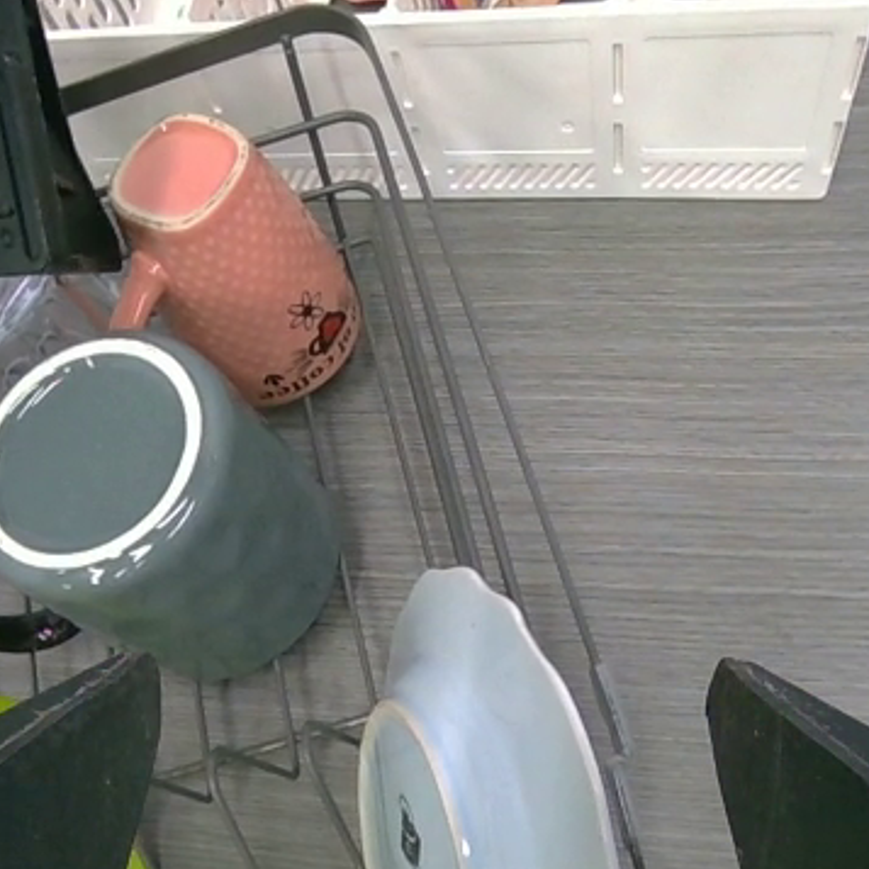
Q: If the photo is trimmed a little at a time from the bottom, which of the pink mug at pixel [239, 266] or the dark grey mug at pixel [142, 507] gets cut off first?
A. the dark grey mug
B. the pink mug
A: A
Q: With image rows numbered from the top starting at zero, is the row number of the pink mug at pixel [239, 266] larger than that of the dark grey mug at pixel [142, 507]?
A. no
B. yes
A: A
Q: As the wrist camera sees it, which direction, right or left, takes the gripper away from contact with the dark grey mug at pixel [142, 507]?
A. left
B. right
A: B
